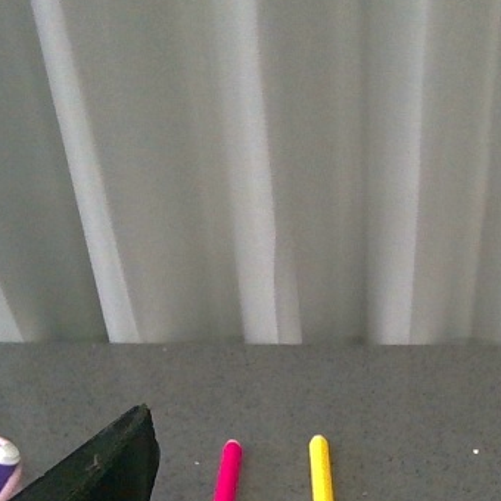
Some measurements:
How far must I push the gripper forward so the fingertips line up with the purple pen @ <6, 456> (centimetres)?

18.2

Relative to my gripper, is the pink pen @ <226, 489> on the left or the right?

left

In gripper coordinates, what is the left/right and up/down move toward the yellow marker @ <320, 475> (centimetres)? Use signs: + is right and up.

-2.4, -29.4

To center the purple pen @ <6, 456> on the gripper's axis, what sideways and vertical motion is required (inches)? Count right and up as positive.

-8.3, -7.6

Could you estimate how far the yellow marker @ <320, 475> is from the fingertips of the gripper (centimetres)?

39.4

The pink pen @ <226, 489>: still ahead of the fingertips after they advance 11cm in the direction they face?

yes

